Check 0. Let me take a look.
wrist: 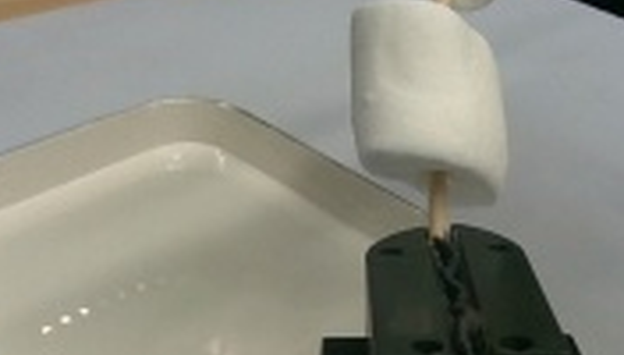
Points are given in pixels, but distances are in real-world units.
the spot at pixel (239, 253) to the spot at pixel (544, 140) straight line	18 cm.
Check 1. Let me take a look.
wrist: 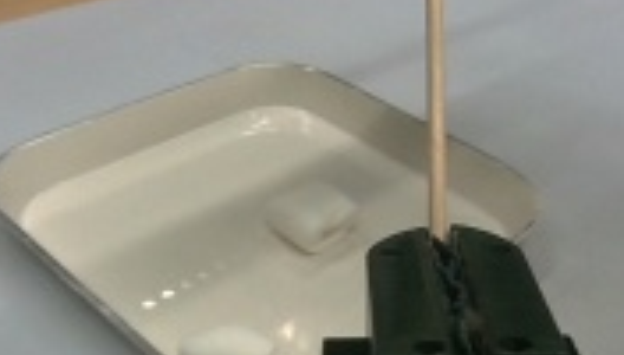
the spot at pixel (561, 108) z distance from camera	37 cm.
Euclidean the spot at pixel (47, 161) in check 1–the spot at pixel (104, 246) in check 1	4 cm.
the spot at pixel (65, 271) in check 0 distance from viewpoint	26 cm.
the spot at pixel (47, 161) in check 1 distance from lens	28 cm.
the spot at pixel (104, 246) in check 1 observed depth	26 cm.
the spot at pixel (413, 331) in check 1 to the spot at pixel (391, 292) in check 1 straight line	1 cm.
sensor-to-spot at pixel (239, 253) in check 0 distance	28 cm.
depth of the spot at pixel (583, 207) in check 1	30 cm.
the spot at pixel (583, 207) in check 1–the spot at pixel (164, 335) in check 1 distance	17 cm.
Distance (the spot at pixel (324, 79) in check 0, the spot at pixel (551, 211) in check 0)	14 cm.
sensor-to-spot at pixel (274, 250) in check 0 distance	28 cm.
